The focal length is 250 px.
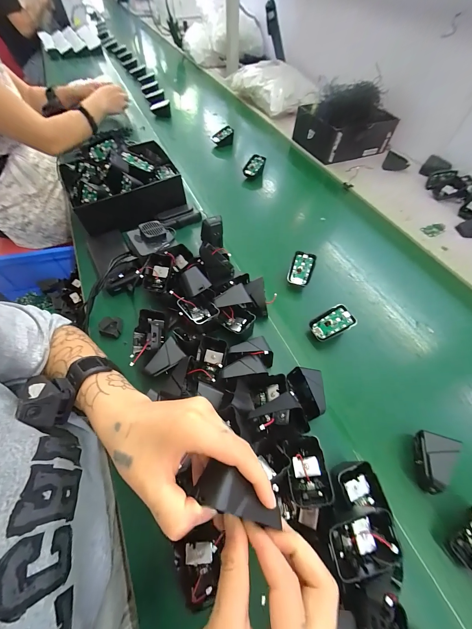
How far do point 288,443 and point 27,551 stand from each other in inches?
9.89

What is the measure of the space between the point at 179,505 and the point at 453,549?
0.336m

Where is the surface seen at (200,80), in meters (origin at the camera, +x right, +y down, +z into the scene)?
(-0.197, -1.283, 1.360)

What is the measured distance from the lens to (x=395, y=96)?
788 mm

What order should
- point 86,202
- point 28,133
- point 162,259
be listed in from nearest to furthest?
1. point 162,259
2. point 86,202
3. point 28,133

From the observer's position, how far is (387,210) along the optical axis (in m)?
0.650

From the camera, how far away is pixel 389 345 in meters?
0.423

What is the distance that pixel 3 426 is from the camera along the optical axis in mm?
183

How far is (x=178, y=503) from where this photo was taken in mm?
159

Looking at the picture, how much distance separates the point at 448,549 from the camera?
285 millimetres

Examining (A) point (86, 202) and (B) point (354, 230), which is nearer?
(A) point (86, 202)

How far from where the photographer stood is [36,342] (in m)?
0.275

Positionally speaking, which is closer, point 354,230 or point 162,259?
point 162,259

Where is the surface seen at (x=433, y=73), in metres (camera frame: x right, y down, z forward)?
(0.591, -0.719, 0.750)

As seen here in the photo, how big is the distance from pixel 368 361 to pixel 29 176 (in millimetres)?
1066

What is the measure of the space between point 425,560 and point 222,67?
1.874 m

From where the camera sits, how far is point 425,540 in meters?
0.289

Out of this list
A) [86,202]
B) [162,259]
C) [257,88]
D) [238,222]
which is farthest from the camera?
[238,222]

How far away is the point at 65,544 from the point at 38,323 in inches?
8.64

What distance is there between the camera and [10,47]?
5.583 feet

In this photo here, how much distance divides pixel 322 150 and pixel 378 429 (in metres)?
0.776

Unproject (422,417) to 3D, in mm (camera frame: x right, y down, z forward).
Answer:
(272, 151, 361)

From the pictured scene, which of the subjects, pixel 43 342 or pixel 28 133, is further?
pixel 28 133
